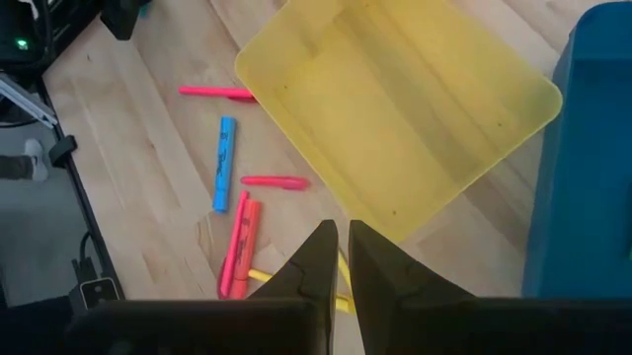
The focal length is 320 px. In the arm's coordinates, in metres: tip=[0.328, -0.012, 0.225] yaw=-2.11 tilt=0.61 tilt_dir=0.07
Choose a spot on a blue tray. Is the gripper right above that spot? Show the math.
Blue tray: pixel (578, 267)
Spot straight below the gripper: (409, 226)
Error right in the picture ≈ 0.141 m
Error up in the picture ≈ -0.035 m
Picture right, in the arm's axes = (cos(yaw), sin(yaw)) = (cos(-2.11), sin(-2.11)) = (-0.513, -0.858)
Picture up, in the arm's axes = (-sin(yaw), cos(yaw)) = (0.858, -0.513)
Move = error right × picture right + error up × picture up = 0.141 × (-0.513, -0.858) + (-0.035) × (0.858, -0.513) = (-0.102, -0.103) m
New position = tip + move = (0.328, -0.012) + (-0.102, -0.103) = (0.226, -0.115) m
Distance to move = √((-0.102)² + (-0.103)²) = 0.145 m
Lined up (within 0.02 m)? 0.145 ≥ 0.02, so no
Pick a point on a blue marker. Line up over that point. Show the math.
Blue marker: pixel (229, 123)
Spot straight below the gripper: (409, 226)
Error right in the picture ≈ -0.209 m
Error up in the picture ≈ 0.125 m
Picture right, in the arm's axes = (cos(yaw), sin(yaw)) = (cos(-2.11), sin(-2.11)) = (-0.513, -0.858)
Picture up, in the arm's axes = (-sin(yaw), cos(yaw)) = (0.858, -0.513)
Move = error right × picture right + error up × picture up = -0.209 × (-0.513, -0.858) + 0.125 × (0.858, -0.513) = (0.214, 0.115) m
New position = tip + move = (0.328, -0.012) + (0.214, 0.115) = (0.542, 0.103) m
Distance to move = √(0.214² + 0.115²) = 0.243 m
Lined up to begin with (within 0.02 m)? 0.243 ≥ 0.02, so no
